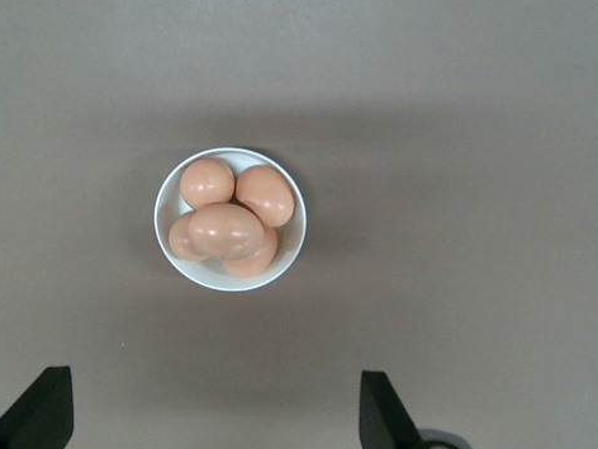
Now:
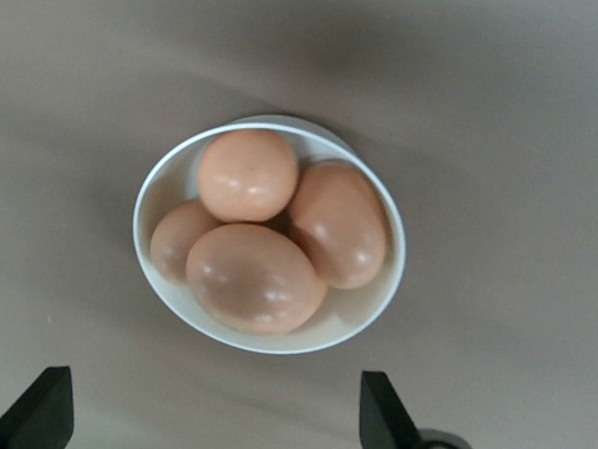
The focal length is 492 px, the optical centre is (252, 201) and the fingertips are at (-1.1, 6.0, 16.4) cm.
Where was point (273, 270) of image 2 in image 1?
[234, 221]
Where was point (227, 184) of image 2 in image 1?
[196, 189]
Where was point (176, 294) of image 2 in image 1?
[193, 270]
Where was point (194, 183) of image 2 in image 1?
[182, 202]
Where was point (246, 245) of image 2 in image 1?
[215, 212]
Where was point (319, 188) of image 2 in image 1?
[247, 178]
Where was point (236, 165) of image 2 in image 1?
[197, 176]
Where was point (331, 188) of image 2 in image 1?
[253, 176]
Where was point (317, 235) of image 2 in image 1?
[252, 201]
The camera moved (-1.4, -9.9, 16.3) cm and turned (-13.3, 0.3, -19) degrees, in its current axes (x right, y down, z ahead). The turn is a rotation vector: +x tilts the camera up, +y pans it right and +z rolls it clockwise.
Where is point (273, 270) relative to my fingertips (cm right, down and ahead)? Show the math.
In image 1: (234, 221)
Lens distortion: small
Without the rotation = (234, 221) rotated by (13.3, -0.3, 19) degrees = (245, 100)
Shift in y = 100 - 270 = -170 px
Pixels from centre = 100 - 201 = -101 px
Depth = (focal length · move down - pixels from centre · move ahead) / shift = (492 · (-9.9) - (-101) · 16.3) / (-170) = (-4870.8 - (-1646.3)) / (-170) = -3224.5 / (-170) = 19.0 cm
Right of the camera = (x - centre x) · depth / focal length = (273 - 252) · 19.0 / 492 = 0.8 cm
Down from the camera = (y - centre y) · depth / focal length = (270 - 201) · 19.0 / 492 = 2.7 cm
From the fingertips = (right, down, depth) - fingertips = (0.8, 2.7, 19.0) - (-1.1, 6.0, 16.4) = (1.9, -3.3, 2.6) cm
Is that point where the fingertips would close? no
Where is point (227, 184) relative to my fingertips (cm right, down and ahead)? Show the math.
In image 1: (196, 189)
Lens distortion: small
Without the rotation = (196, 189) rotated by (13.3, -0.3, 19) degrees = (218, 55)
Shift in y = 55 - 184 = -129 px
Pixels from centre = 55 - 201 = -146 px
Depth = (focal length · move down - pixels from centre · move ahead) / shift = (492 · (-9.9) - (-146) · 16.3) / (-129) = (-4870.8 - (-2379.8)) / (-129) = -2491 / (-129) = 19.3 cm
Right of the camera = (x - centre x) · depth / focal length = (227 - 252) · 19.3 / 492 = -1.0 cm
Down from the camera = (y - centre y) · depth / focal length = (184 - 201) · 19.3 / 492 = -0.7 cm
From the fingertips = (right, down, depth) - fingertips = (-1.0, -0.7, 19.3) - (-1.1, 6.0, 16.4) = (0.1, -6.7, 2.9) cm
Is that point where the fingertips would close? no
